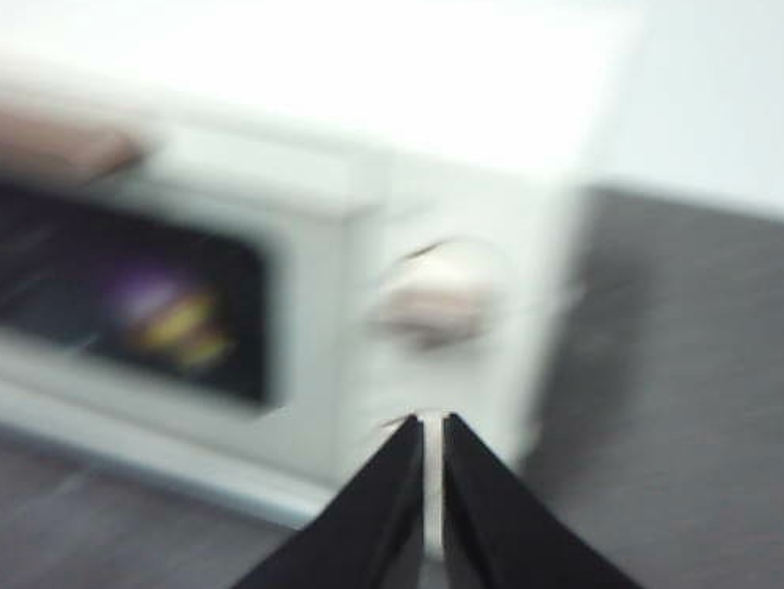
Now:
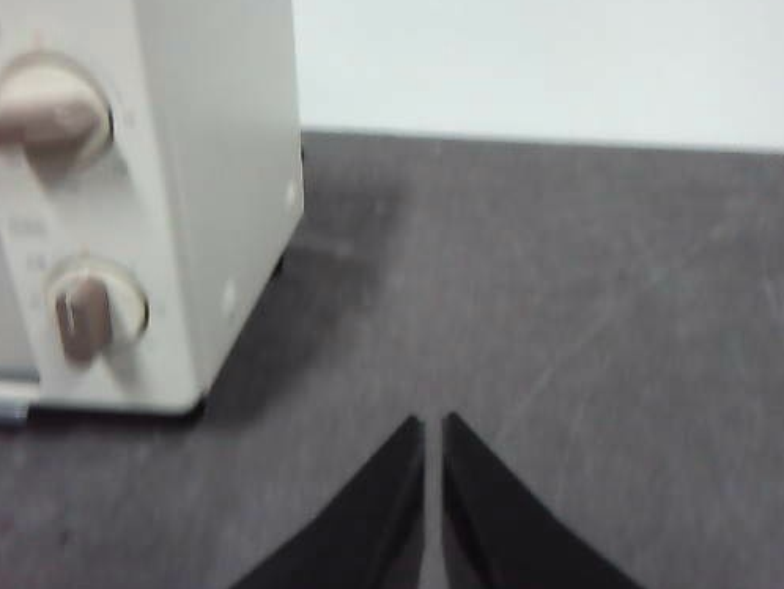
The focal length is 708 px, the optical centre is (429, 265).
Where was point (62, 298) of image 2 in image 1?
hidden
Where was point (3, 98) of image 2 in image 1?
[405, 276]
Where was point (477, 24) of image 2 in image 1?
[747, 89]
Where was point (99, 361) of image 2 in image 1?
hidden
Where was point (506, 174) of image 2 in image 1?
[758, 260]
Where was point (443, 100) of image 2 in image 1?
[690, 161]
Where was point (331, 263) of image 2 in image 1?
[583, 356]
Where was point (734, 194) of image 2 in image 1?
out of view
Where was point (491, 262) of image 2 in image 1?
[754, 381]
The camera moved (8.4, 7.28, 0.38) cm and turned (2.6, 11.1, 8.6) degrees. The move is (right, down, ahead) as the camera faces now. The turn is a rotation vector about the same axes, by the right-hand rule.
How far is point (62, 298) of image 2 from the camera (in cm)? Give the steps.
Match in image 1: hidden, so can't triangulate
Depth by eye ≈ 24.8 cm
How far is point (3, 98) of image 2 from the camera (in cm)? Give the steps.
Match in image 1: (405, 276)
Lens distortion: small
Without the rotation = (405, 276) rotated by (-2.6, -11.1, -8.6) degrees = (270, 323)
Shift in x = 270 - 3 = 267 px
Pixels from centre = 270 - 429 = -159 px
Depth = (focal length × move right - pixels from centre × move ahead) / shift = (708 × 8.4 - (-159) × 0.38) / 267 = (5947.2 - (-60.42)) / 267 = 6007.62 / 267 = 22.5 cm
